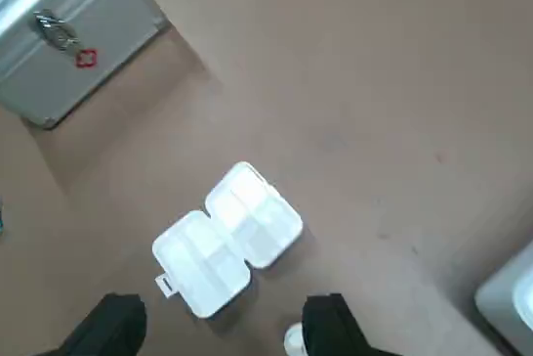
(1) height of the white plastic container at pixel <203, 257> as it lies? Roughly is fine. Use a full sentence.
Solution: The white plastic container at pixel <203, 257> rises 27 mm from the tabletop.
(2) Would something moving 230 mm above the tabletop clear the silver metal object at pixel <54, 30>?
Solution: yes
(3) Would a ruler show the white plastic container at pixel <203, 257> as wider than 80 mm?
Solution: yes
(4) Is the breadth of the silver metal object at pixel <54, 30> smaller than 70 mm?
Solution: yes
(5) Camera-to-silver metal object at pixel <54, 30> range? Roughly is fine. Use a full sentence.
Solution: The distance between the lens and the silver metal object at pixel <54, 30> is 451 mm.
